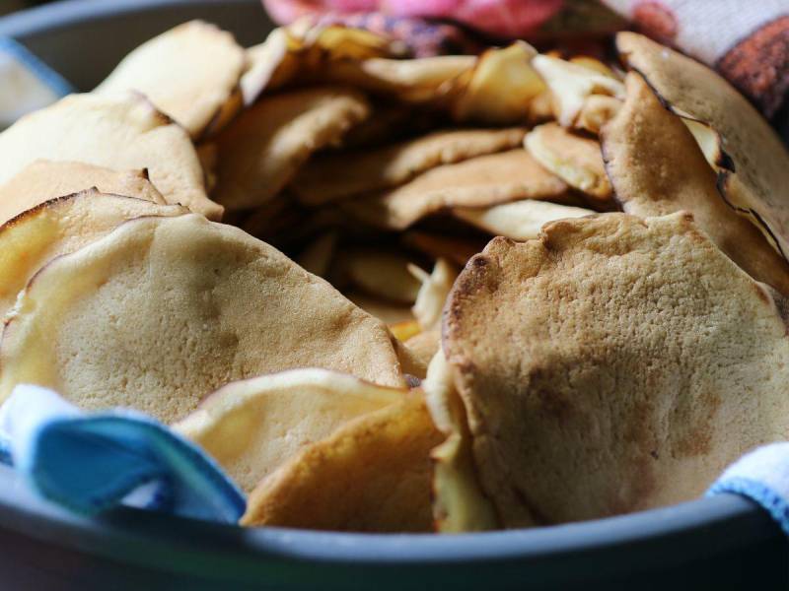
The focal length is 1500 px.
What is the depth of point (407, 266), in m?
0.649
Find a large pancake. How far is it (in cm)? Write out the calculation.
Pixel: (394, 163)
Opposite edges: (290, 188), (525, 131)
Apparent size = sqrt((525 - 290)**2 + (188 - 131)**2) = 242 px
Physical size ~ 10.5 cm
Depth = focal length * physical size / apparent size = 1500 * 10.5 / 242 = 65.1 cm
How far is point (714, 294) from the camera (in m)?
0.532
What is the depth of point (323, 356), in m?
0.527
